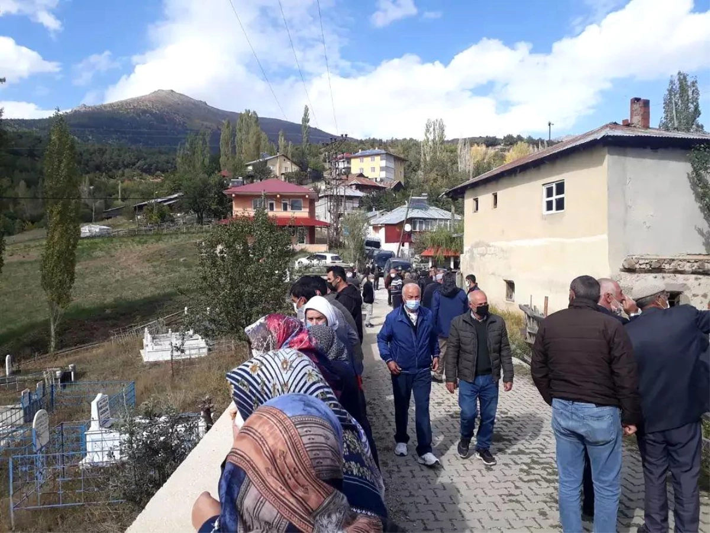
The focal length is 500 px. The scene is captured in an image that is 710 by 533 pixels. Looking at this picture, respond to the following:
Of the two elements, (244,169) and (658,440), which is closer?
(658,440)

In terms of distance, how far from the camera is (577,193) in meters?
13.9

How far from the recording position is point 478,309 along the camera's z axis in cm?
518

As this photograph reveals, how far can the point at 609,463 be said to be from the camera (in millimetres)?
3285

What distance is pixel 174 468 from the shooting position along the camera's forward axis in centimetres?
493

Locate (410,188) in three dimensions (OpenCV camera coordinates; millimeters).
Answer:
(8201, -11412, 73000)

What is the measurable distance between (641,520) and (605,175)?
10.7 metres

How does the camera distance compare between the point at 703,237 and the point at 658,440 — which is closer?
the point at 658,440

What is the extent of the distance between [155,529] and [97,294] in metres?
34.0

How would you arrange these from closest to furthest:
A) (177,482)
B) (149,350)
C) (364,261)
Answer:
(177,482) < (149,350) < (364,261)

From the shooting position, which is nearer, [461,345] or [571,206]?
[461,345]

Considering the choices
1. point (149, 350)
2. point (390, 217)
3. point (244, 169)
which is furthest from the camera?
point (244, 169)

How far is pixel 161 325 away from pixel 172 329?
3.85ft

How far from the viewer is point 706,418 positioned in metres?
5.07

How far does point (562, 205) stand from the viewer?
48.7 feet

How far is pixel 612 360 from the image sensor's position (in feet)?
10.6

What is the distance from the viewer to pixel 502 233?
18.5 m

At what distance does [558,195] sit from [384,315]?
6.93 meters

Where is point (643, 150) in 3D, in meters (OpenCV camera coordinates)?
(7.51, -3.03, 12.95)

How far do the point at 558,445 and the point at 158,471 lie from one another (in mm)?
3755

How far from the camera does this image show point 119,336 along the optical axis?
930 inches

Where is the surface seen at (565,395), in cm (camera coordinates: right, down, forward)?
(142, 86, 334)

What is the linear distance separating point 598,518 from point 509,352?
202 centimetres
